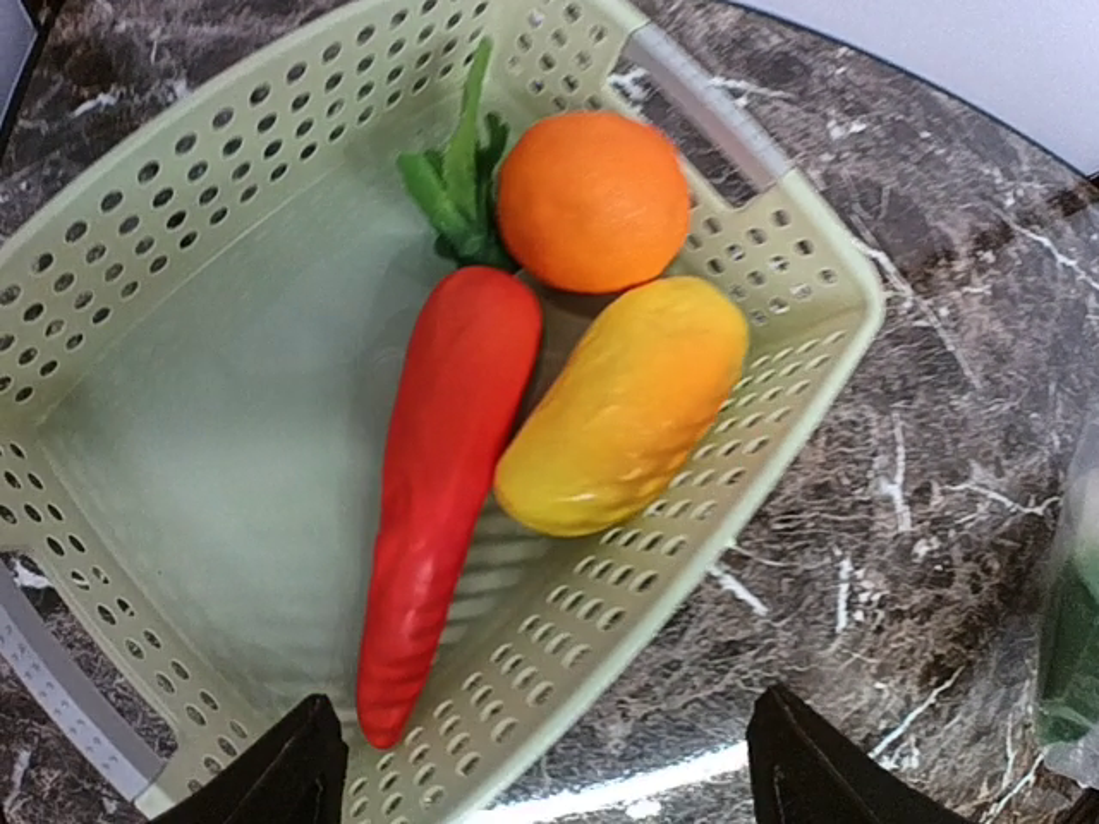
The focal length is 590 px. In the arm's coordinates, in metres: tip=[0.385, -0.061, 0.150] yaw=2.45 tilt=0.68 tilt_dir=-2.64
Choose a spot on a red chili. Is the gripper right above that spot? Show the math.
Red chili: at (478, 327)
Where the gripper would land: (449, 625)
Gap right in the image ≈ 0.005 m
Gap up in the image ≈ 0.104 m
Image right, in the arm's axes = (cos(yaw), sin(yaw)) = (cos(2.45), sin(2.45)) = (-0.770, 0.638)
Image up, in the arm's axes = (-sin(yaw), cos(yaw)) = (-0.638, -0.770)
Move = gap right × image right + gap up × image up = 0.005 × (-0.770, 0.638) + 0.104 × (-0.638, -0.770) = (-0.070, -0.077) m
Goal = tip + move = (0.385, -0.061) + (-0.070, -0.077) = (0.315, -0.138) m
Distance to move = √((-0.070)² + (-0.077)²) = 0.104 m
Lined up (within 0.02 m)? 0.104 ≥ 0.02, so no
